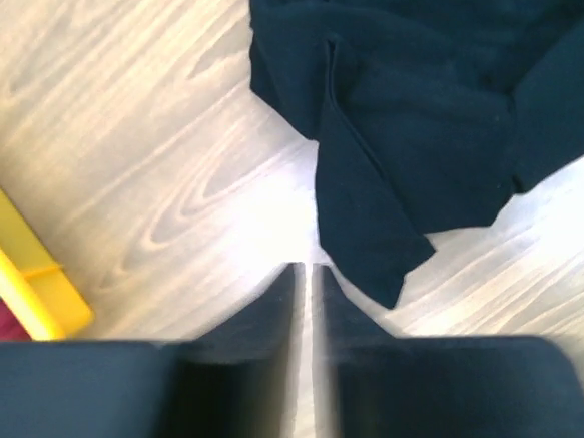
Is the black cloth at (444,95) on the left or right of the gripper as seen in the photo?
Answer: right
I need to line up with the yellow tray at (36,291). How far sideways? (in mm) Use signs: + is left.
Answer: 201
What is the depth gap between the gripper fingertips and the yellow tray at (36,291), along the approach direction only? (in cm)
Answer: 5.9
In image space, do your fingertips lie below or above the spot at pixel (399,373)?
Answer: above
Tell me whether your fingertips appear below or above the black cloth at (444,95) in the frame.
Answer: below
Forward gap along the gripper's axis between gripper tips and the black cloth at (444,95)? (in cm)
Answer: 12.3
